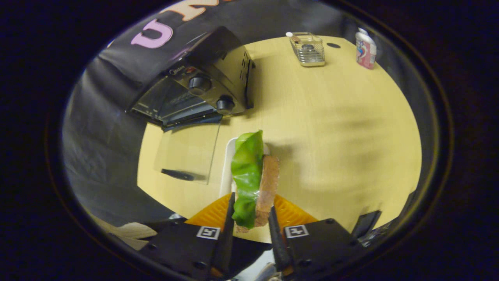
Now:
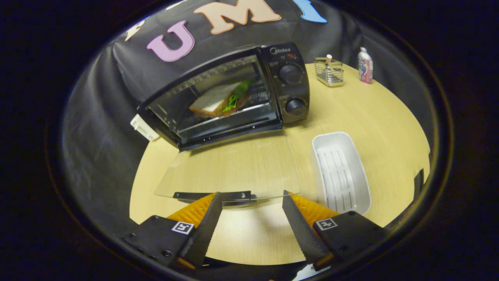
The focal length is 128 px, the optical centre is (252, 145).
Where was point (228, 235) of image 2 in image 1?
[186, 193]
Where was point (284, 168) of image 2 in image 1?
[219, 152]
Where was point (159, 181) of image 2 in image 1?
[155, 152]
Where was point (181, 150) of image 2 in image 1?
[164, 131]
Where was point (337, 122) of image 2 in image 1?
[283, 114]
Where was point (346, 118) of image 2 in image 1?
[297, 110]
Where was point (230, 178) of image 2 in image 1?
[190, 154]
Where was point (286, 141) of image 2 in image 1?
[227, 129]
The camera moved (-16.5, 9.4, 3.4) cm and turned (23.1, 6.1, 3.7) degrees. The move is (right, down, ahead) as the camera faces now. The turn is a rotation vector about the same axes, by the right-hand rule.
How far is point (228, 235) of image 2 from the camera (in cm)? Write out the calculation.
Match in image 1: (186, 193)
Lens distortion: too large to triangulate
Estimated depth ≈ 17.0 cm
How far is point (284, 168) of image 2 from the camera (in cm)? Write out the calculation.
Match in image 1: (219, 152)
Lens distortion: small
Corrected for the turn = (219, 152) rotated by (-23.1, -6.1, -3.7) degrees = (201, 213)
Disparity in x = 201 − 284 = -83 px
Pixels from centre = 201 − 252 = -51 px
Depth = (focal length × move right − pixels from centre × move ahead) / disparity = (128 × (-16.5) − (-51) × 3.4) / (-83) = (-2112 − (-173.4)) / (-83) = -1938.6 / (-83) = 23.4 cm
